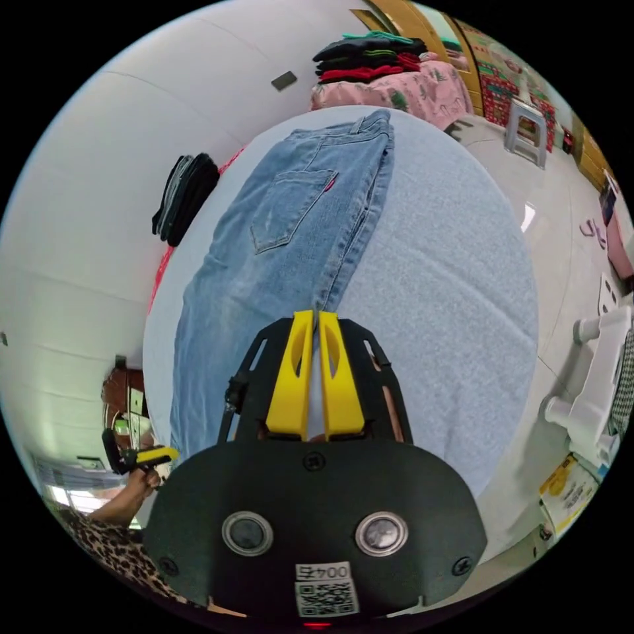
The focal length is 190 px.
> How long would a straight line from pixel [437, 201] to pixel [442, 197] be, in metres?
Straight line: 0.012 metres.
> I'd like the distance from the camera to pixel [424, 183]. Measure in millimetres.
It's about 173 millimetres away.
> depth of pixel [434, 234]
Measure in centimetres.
Looks like 16.4 centimetres.
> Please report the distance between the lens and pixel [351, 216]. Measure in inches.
I'd say 8.2 inches.
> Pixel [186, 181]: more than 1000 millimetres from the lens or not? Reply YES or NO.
NO
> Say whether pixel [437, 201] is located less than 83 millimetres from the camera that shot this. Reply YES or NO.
NO
